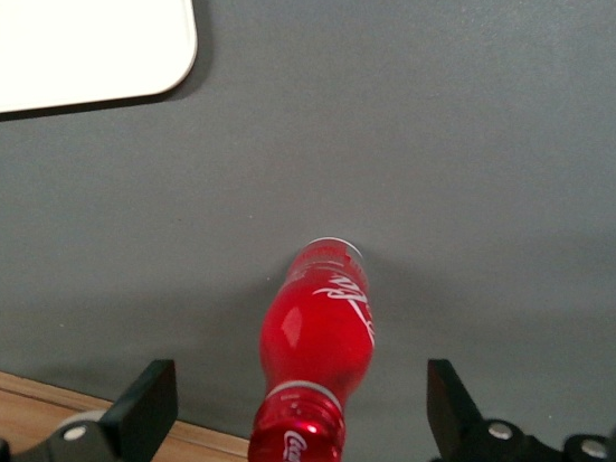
> what is distance of pixel (585, 398) to the camera
Use centimeters.
30.4 cm
> In terms of distance from the camera, by what margin does pixel (9, 237) exceed pixel (570, 45) (centimeters)?
4.8 cm
> What distance is pixel (297, 131) from the camera at (centimeters)?
28.4 cm
> i need the depth for pixel (463, 264)
Use centimeters.
29.2 cm
